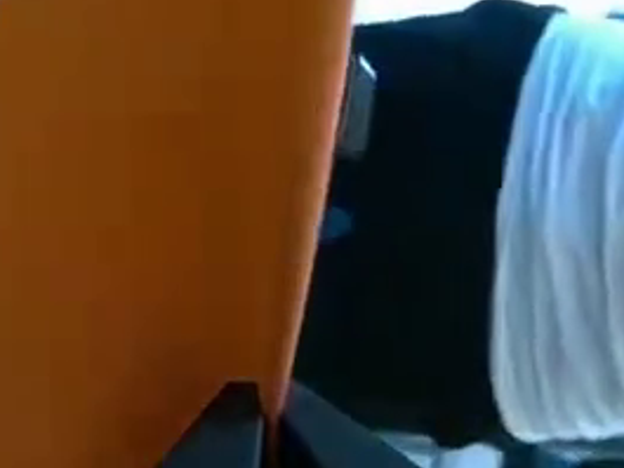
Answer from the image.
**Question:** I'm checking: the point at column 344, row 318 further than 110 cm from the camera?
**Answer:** Nope.

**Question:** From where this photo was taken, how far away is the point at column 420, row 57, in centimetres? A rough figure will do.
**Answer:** 76

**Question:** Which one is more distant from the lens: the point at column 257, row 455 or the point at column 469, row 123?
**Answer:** point at column 469, row 123

